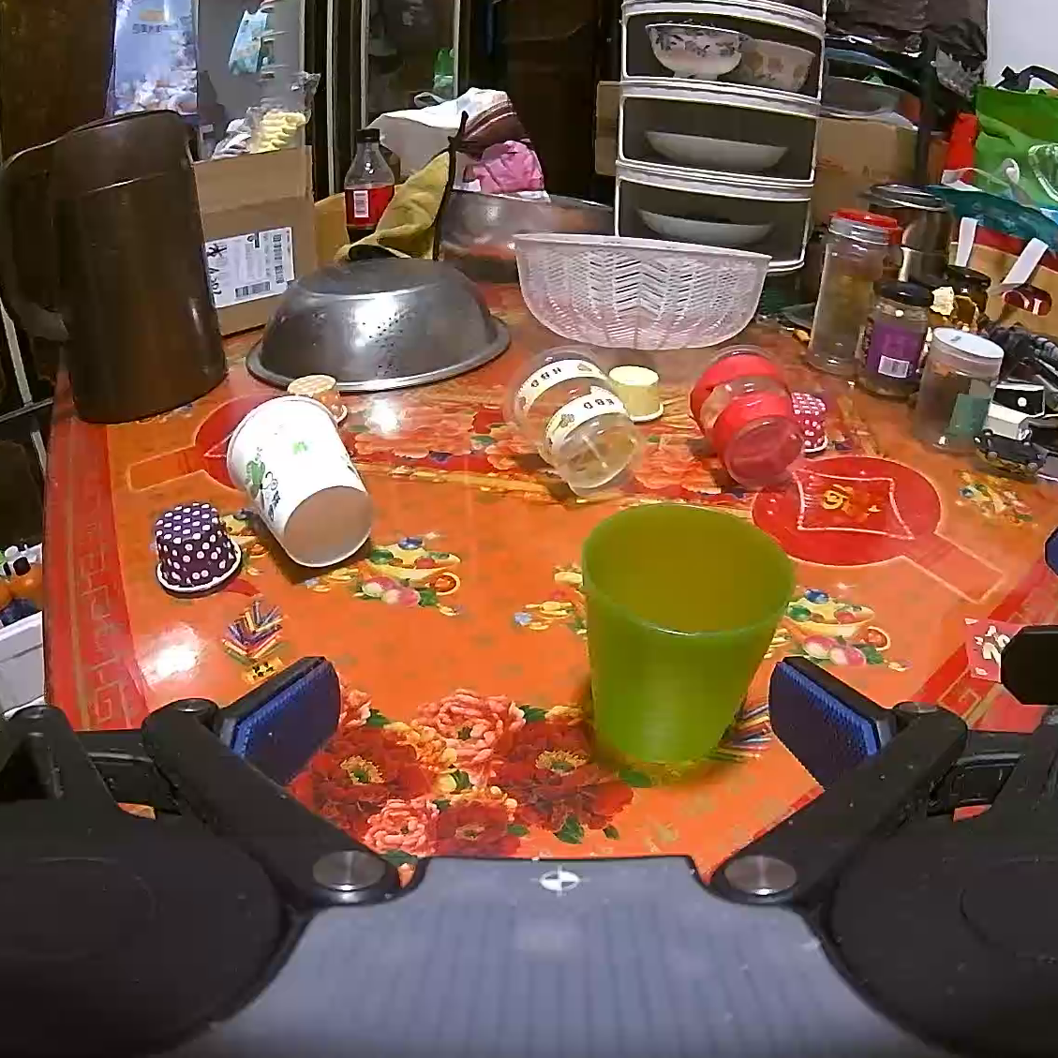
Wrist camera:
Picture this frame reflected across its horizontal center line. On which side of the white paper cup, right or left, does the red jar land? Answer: right
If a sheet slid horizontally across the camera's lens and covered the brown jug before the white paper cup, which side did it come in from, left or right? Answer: left
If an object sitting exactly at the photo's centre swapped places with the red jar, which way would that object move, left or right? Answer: right
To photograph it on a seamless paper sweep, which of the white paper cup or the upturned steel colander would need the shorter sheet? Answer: the white paper cup
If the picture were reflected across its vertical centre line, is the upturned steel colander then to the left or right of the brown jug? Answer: left
